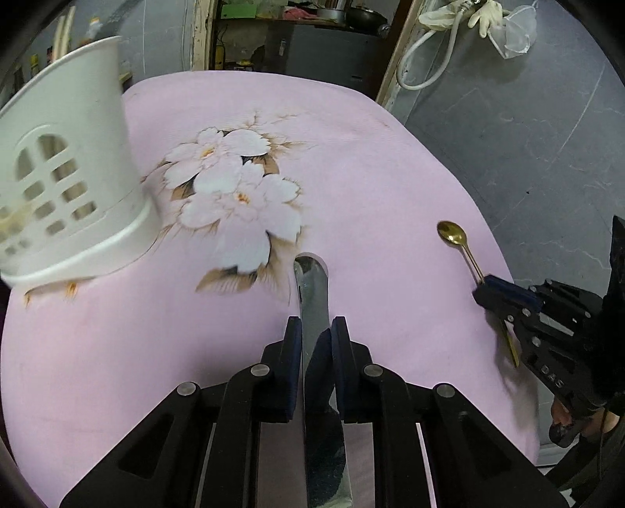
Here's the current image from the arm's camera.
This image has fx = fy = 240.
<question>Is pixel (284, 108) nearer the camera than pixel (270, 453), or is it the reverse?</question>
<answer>Pixel (270, 453).</answer>
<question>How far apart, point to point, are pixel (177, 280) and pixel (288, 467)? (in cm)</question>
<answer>11.6 centimeters.</answer>
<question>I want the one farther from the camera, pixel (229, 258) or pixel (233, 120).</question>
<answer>Pixel (233, 120).</answer>
